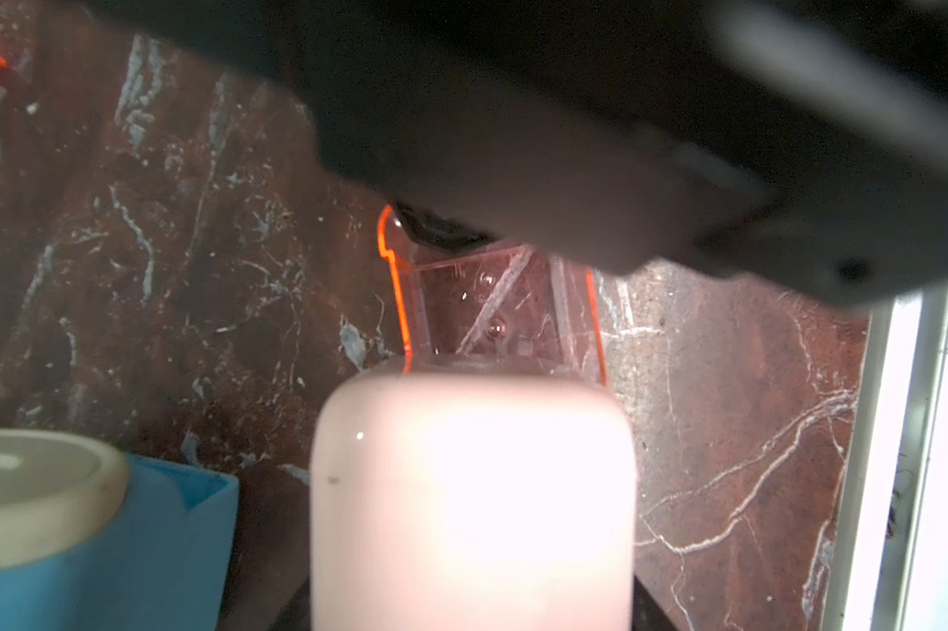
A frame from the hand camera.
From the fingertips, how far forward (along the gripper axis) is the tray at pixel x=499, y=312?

6.8 centimeters

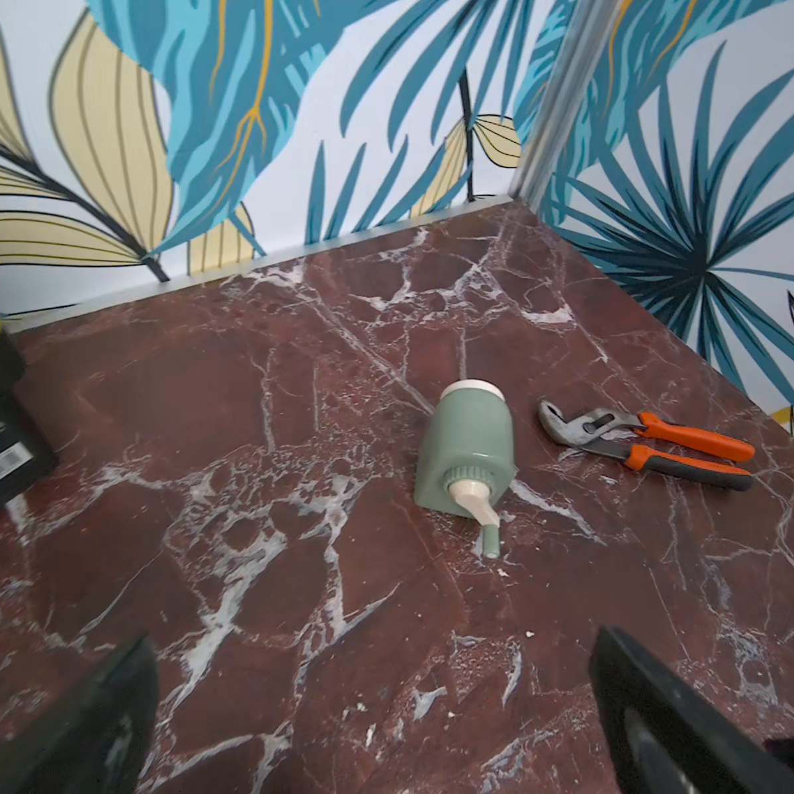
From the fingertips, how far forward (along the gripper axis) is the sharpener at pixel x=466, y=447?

18.1 centimeters

